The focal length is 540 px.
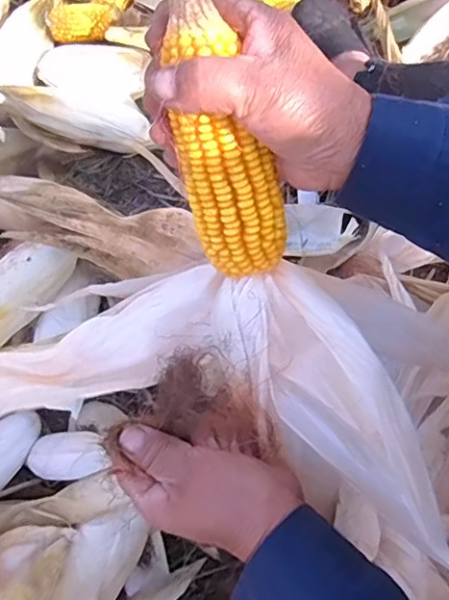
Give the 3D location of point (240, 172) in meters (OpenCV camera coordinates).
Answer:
(0.009, -0.066, 0.274)

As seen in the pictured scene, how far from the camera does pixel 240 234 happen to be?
29.5 cm

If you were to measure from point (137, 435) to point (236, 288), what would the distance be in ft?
0.345

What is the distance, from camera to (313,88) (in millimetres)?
238

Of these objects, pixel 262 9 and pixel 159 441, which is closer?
pixel 262 9

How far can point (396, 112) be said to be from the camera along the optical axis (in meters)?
0.252

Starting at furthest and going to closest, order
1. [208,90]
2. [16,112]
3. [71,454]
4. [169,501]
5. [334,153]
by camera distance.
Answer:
[16,112], [71,454], [169,501], [334,153], [208,90]

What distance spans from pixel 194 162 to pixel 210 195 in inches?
0.78

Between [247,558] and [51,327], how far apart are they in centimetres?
33.8

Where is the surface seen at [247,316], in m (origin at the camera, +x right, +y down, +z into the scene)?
(0.015, 0.009, 0.331)

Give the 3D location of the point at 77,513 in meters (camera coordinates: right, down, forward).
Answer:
(-0.133, 0.194, 0.542)

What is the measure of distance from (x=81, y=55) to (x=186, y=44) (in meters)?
0.552

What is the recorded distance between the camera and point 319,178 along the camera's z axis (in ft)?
0.907

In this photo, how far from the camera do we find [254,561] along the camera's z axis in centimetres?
31.4

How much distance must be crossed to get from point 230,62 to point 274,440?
0.731 feet

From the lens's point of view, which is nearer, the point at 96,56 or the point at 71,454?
the point at 71,454

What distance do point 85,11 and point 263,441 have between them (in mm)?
635

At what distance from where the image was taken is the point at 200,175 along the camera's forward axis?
0.278 metres

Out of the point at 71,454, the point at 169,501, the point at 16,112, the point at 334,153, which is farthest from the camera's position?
the point at 16,112

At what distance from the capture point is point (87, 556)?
1.737 feet

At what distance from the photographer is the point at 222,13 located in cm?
25.3

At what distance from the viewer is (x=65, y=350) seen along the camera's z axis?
34.7 cm

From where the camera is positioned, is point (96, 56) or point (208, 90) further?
point (96, 56)
